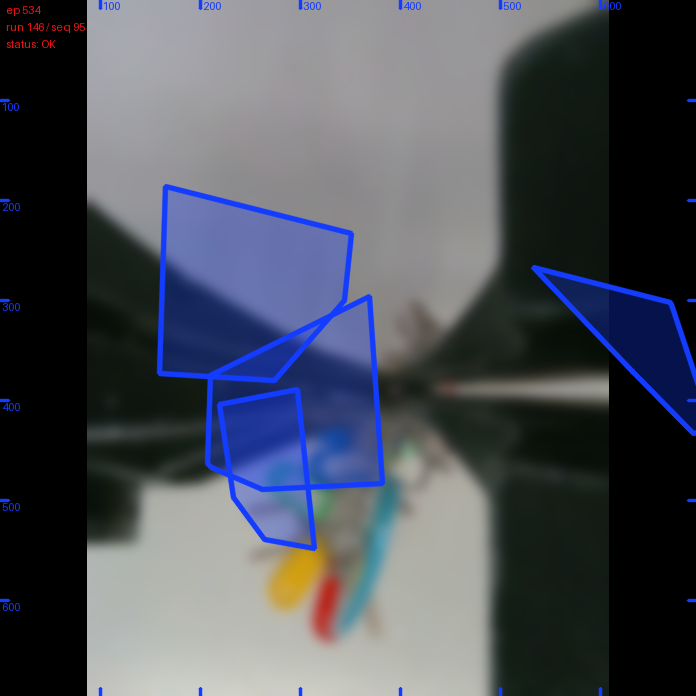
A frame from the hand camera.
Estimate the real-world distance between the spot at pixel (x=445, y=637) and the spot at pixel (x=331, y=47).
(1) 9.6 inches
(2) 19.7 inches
2

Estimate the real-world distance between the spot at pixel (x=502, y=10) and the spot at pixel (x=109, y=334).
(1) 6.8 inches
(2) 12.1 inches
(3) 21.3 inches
3

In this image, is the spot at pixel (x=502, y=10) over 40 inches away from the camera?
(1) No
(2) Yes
1

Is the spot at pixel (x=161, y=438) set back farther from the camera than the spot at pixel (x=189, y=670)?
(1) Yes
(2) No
2

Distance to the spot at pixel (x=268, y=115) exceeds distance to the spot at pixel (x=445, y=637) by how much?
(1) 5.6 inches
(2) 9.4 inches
1

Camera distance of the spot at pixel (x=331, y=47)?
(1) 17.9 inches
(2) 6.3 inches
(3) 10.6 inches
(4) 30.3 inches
1

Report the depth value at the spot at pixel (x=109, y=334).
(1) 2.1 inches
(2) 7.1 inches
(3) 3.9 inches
3

